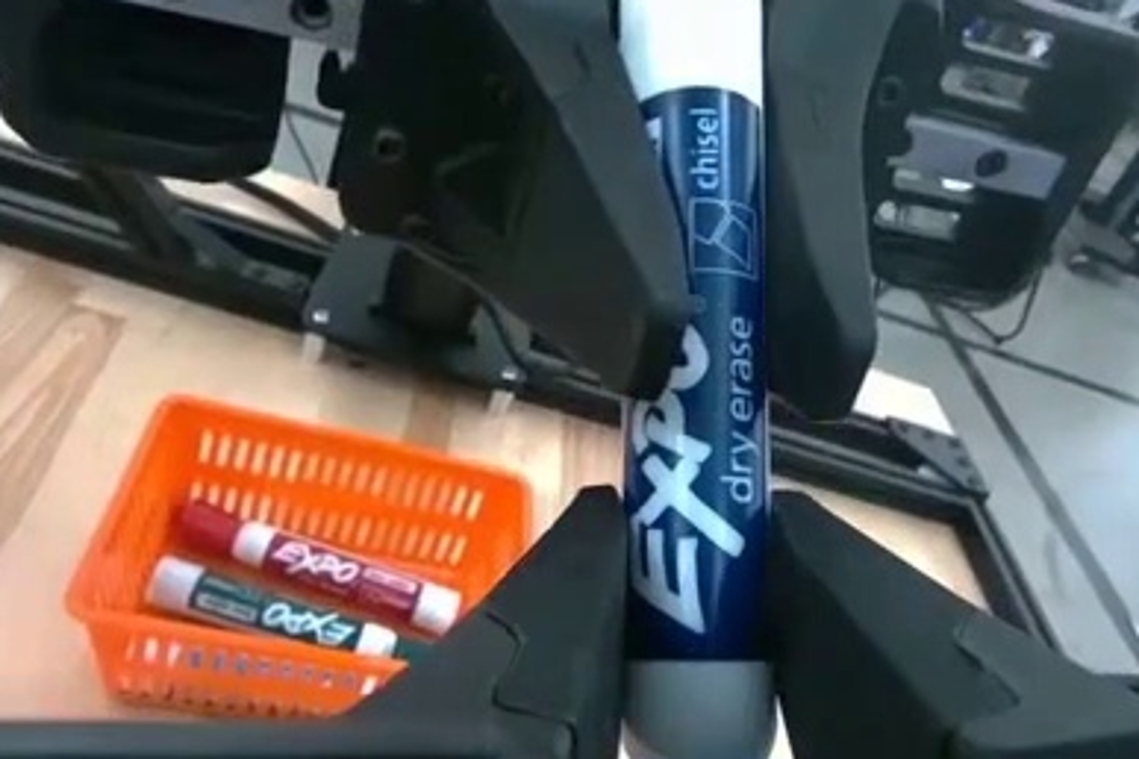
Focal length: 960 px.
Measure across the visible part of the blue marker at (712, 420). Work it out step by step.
Real size ≈ 1.5 cm
Edges: (625, 420), (766, 420)
Size in the image = 766 − 625 = 141 px
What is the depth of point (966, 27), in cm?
16.4
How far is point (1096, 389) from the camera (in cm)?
338.1
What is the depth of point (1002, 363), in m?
3.254
